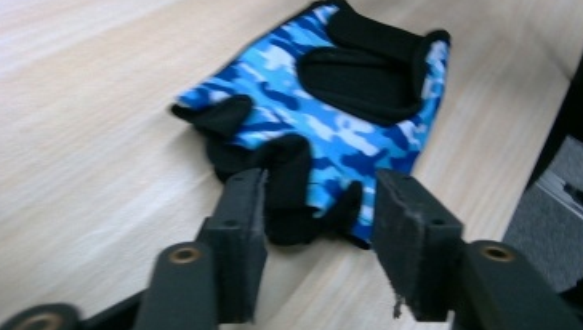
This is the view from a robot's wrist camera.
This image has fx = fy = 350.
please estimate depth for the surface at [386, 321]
It's roughly 120 millimetres from the lens.
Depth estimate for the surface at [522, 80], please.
Somewhere near 220 millimetres.
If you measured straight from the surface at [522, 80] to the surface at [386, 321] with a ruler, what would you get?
Looks like 186 millimetres.
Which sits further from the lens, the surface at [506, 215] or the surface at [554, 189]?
The surface at [554, 189], by depth.
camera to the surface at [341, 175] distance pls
I'd say 125 millimetres.
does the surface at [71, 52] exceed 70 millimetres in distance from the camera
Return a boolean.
true
